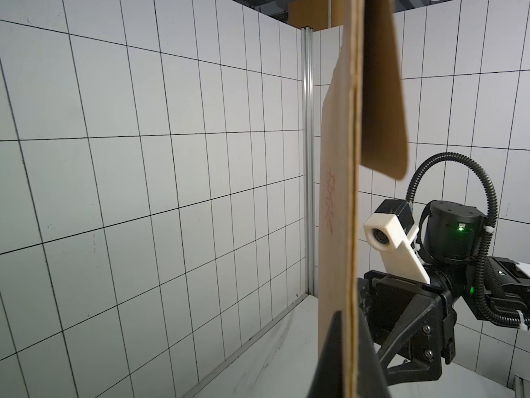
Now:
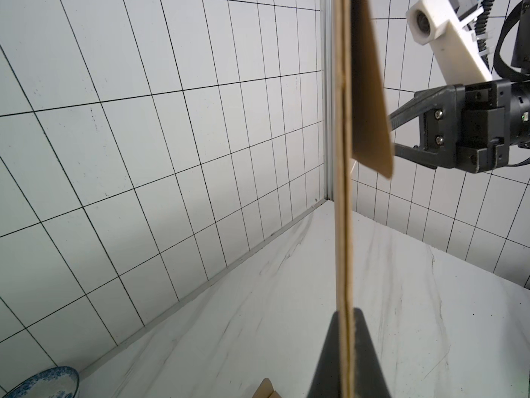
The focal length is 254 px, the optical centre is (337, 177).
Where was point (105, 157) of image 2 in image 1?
[96, 277]
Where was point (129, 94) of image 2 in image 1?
[130, 217]
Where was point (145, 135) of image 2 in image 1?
[138, 252]
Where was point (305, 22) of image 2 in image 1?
[289, 140]
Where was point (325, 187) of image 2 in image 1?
[306, 281]
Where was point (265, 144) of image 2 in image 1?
[248, 246]
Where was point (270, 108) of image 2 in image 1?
[255, 212]
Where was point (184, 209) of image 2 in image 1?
[163, 322]
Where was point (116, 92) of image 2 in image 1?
[119, 217]
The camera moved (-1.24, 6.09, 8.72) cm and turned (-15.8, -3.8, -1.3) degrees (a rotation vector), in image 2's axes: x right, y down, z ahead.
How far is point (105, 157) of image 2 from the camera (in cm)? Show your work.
In image 1: (96, 277)
Lens distortion: small, but non-square pixels can throw off triangulation
Depth by eye ~ 45.0 cm
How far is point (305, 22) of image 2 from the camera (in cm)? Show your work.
In image 1: (289, 140)
Lens distortion: small, but non-square pixels can throw off triangulation
Depth by eye ~ 72.8 cm
